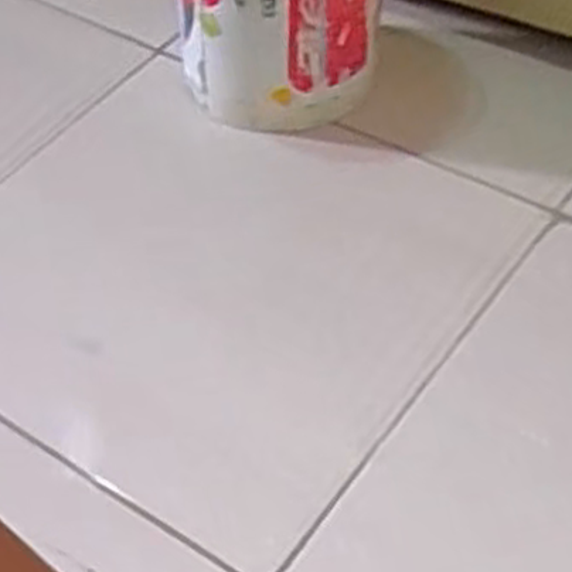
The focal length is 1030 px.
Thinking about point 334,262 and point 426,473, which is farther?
point 334,262

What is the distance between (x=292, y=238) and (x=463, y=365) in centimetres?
18.5

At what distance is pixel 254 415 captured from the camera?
2.471 ft

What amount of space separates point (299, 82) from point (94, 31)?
31.3 cm

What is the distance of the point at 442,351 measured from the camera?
771 millimetres

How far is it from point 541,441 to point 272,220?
0.297 m

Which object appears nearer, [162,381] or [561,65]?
[162,381]

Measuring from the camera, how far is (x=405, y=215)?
865 millimetres

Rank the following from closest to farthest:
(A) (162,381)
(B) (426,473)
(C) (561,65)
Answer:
1. (B) (426,473)
2. (A) (162,381)
3. (C) (561,65)

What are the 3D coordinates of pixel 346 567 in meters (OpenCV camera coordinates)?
(0.038, 0.178, 0.649)

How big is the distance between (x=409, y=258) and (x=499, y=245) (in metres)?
0.074

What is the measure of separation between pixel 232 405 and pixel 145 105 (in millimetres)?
365

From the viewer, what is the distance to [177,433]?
2.451 feet

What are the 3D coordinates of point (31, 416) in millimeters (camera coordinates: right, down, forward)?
(-194, 100, 766)

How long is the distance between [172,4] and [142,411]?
17.07 inches

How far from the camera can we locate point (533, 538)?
66.8 cm

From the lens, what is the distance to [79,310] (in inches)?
31.79

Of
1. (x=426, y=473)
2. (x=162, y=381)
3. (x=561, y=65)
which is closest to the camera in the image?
(x=426, y=473)

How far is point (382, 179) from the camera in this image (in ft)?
2.945

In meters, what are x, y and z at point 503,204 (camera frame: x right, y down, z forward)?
(0.176, -0.065, 0.891)

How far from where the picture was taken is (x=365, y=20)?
2.986 feet

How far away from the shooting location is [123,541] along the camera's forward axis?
65.8 centimetres
